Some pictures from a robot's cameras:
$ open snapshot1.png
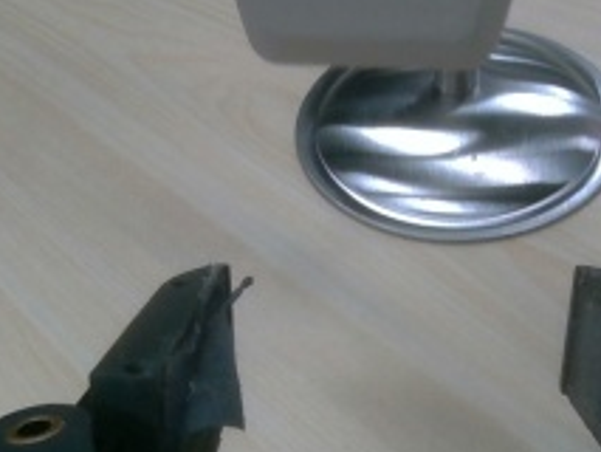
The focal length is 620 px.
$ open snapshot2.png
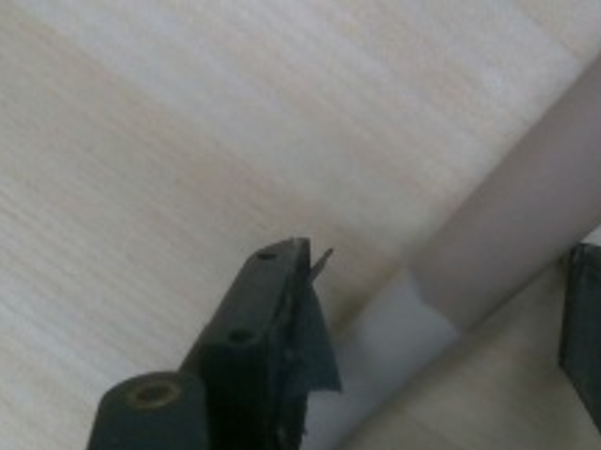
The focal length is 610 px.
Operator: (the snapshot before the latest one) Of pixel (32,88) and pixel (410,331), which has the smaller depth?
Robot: Pixel (410,331).
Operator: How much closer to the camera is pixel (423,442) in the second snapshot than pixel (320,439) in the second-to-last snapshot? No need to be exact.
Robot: 8 centimeters.
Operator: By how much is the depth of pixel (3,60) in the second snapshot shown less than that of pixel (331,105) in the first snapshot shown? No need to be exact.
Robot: 17 centimeters.
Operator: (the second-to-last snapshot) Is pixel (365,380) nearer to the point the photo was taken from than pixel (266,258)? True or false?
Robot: True.
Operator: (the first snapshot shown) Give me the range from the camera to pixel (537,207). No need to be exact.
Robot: ~24 centimeters.
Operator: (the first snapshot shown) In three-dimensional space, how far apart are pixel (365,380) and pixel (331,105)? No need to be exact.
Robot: ~14 centimeters.
